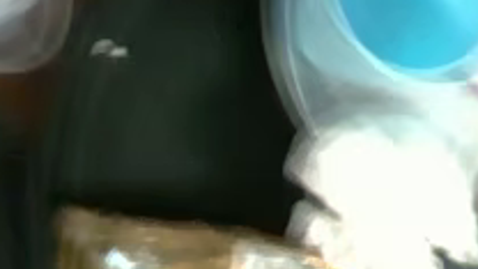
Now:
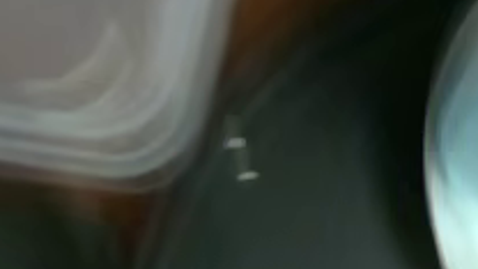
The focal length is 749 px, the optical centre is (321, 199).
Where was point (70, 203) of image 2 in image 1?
out of view
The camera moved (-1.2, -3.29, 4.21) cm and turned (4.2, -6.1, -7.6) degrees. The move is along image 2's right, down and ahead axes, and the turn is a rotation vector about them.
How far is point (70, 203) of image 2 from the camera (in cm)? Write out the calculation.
In image 1: out of view, so can't triangulate
Depth by eye ≈ 26.0 cm
